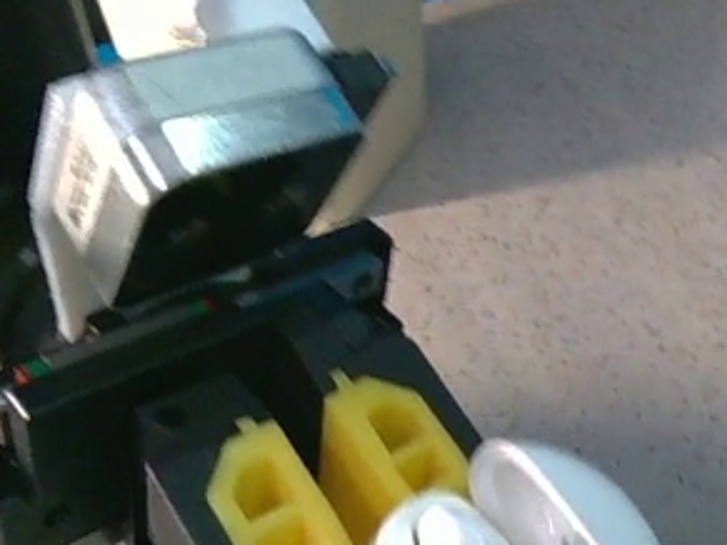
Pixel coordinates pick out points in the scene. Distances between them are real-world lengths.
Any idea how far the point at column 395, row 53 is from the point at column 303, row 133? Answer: approximately 34.7 centimeters
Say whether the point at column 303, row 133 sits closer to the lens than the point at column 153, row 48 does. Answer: yep
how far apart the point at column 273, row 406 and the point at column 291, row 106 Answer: approximately 8.0 centimeters
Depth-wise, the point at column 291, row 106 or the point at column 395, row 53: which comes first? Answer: the point at column 291, row 106
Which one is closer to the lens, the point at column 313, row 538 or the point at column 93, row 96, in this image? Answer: the point at column 93, row 96
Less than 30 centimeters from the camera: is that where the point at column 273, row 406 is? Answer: yep
